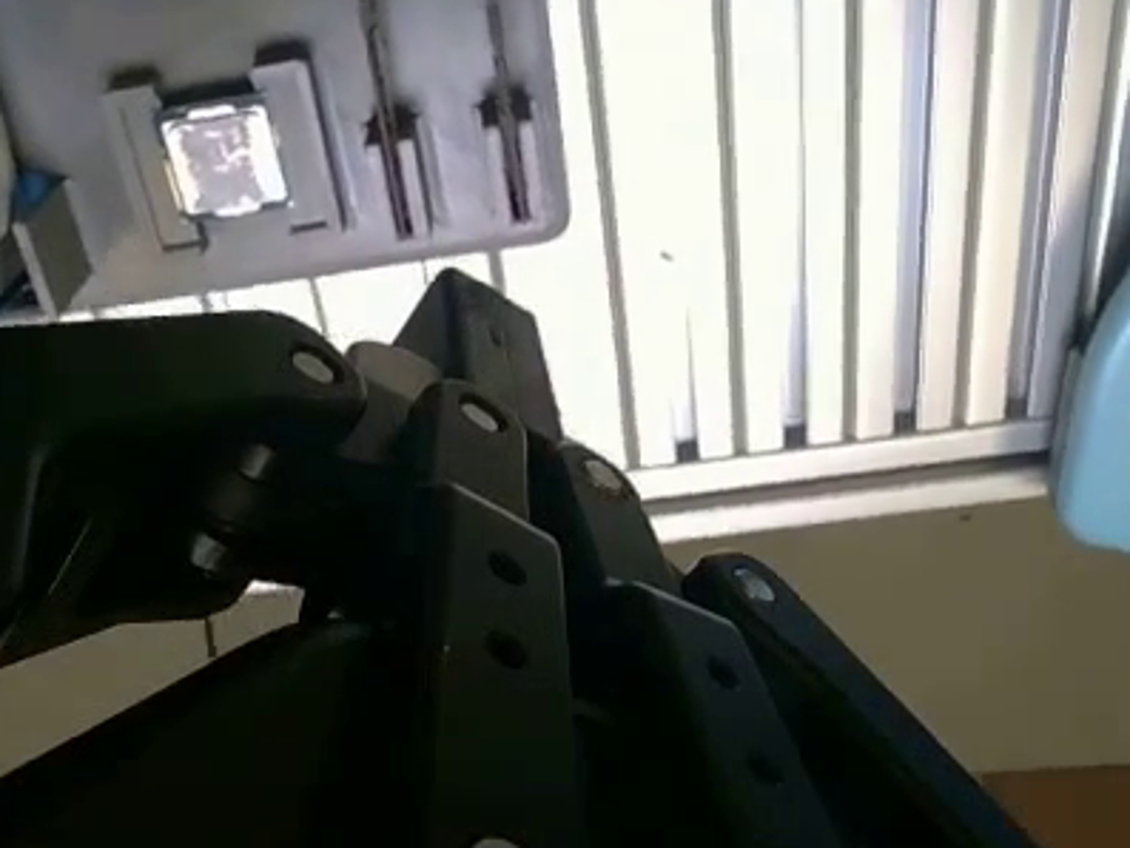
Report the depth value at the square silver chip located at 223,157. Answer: Approximately 35 cm
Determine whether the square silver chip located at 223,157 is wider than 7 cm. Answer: No
